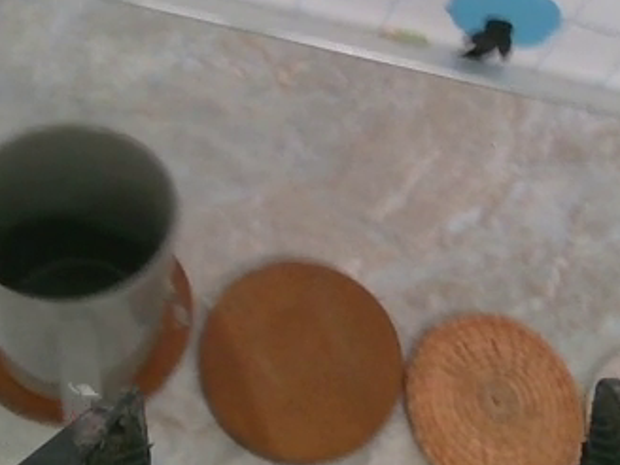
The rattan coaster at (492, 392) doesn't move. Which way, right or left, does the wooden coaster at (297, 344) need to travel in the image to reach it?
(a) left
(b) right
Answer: b
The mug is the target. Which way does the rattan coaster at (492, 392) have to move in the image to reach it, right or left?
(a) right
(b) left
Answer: b
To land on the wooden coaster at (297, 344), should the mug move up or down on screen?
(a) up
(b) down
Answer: b
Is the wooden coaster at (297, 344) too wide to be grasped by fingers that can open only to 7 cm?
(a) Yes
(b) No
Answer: a
